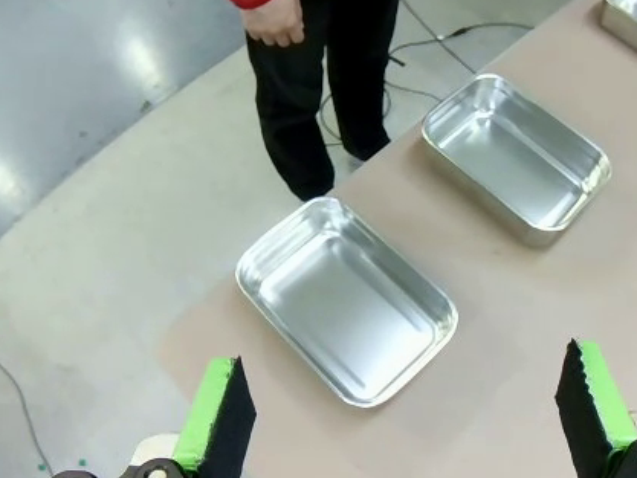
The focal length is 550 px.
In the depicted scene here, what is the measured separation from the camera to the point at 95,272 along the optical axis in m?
1.590

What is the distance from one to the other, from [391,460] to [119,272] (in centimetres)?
129.9

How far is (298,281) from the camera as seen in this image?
1.794 ft

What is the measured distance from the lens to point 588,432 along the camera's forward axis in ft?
0.346

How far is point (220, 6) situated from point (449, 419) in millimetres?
1991

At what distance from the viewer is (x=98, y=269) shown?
62.81 inches

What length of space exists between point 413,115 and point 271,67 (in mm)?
786

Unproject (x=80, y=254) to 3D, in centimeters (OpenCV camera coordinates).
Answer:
(-74.3, 5.2, 162.2)

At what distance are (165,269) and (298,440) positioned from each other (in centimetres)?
117.4

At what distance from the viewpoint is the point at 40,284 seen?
1589 mm

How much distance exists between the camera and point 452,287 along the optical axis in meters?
0.529

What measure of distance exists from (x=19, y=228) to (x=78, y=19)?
3.359 ft

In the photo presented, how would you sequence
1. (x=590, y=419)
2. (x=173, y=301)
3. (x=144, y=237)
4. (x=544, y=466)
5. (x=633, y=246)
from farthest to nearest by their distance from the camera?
1. (x=144, y=237)
2. (x=173, y=301)
3. (x=633, y=246)
4. (x=544, y=466)
5. (x=590, y=419)

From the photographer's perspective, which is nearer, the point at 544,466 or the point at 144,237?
the point at 544,466

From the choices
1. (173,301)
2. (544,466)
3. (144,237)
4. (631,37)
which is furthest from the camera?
(144,237)

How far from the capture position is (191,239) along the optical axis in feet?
5.269

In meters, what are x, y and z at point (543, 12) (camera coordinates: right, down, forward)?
(0.851, -0.867, 1.880)

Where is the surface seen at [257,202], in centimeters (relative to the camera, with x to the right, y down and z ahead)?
(-18.2, -10.8, 163.6)

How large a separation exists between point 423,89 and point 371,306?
138.9cm

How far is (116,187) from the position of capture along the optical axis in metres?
1.716

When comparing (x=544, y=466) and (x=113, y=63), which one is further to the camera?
(x=113, y=63)

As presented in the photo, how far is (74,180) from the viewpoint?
68.89 inches

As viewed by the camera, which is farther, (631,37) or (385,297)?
(631,37)
